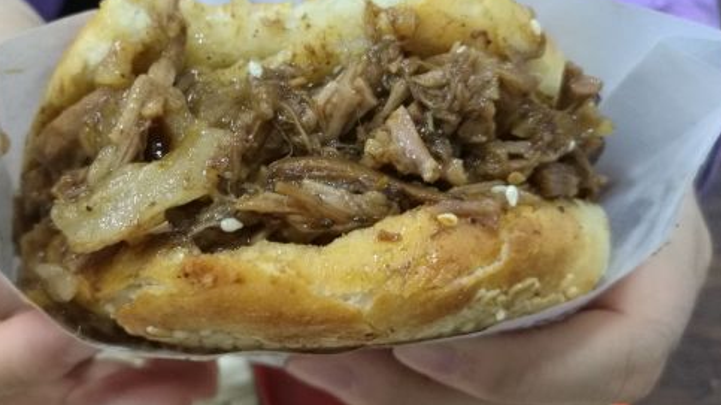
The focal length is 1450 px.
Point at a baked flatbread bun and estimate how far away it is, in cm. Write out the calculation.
Location: (312, 168)
Endpoints: (21, 186), (599, 145)
Size in pixels = sqrt((599 - 21)**2 + (186 - 145)**2) = 579 px
True size ~ 11.1 cm
Depth = focal length * true size / size in pixels = 1450 * 11.1 / 579 = 27.8 cm
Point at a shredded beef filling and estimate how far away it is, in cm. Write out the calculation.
Location: (300, 153)
Endpoints: (23, 184), (600, 117)
Size in pixels = sqrt((600 - 23)**2 + (184 - 117)**2) = 581 px
True size ~ 11.1 cm
Depth = focal length * true size / size in pixels = 1450 * 11.1 / 581 = 27.7 cm
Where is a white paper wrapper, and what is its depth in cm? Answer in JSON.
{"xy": [581, 23], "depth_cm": 31.3}
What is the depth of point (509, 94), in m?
0.283
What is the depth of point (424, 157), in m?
0.269
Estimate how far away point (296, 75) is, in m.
0.286
